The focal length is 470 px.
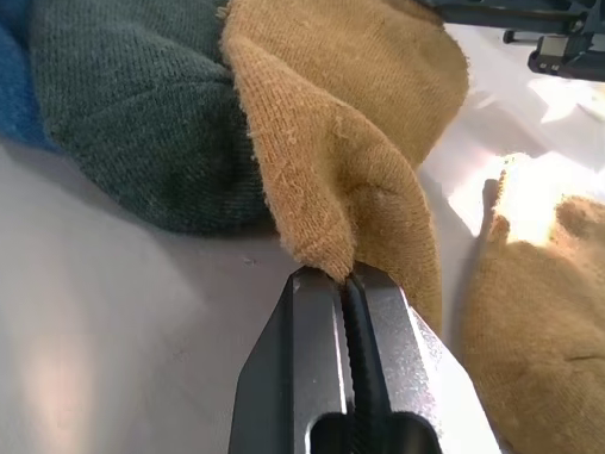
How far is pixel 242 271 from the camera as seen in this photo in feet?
0.384

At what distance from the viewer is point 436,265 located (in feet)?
0.368

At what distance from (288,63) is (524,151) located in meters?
0.186

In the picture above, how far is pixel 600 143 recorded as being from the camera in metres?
0.355

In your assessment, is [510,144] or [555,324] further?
[510,144]

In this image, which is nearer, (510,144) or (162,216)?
(162,216)

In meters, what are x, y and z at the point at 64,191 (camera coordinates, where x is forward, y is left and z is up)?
(0.110, 0.056, 0.008)

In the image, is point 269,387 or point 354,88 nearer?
point 269,387

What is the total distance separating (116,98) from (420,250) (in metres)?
0.075

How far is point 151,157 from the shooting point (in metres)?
0.102

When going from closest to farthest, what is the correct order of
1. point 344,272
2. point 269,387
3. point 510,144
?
point 269,387, point 344,272, point 510,144

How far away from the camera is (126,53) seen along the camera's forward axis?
0.339ft

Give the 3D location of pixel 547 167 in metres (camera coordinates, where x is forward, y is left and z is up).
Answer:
(0.259, -0.134, 0.032)

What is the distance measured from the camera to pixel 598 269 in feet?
0.619

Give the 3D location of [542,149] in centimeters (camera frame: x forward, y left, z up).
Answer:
(28.3, -14.3, 4.6)

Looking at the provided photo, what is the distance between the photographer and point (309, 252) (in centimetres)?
8.7

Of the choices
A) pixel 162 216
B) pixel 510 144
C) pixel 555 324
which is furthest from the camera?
pixel 510 144

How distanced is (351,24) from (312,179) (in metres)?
0.094

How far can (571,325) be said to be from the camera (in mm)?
143

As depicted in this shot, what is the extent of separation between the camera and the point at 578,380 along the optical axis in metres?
0.123

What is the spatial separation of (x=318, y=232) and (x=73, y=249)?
55mm

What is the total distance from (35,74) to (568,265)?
0.595 ft

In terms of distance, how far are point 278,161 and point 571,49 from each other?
172 millimetres
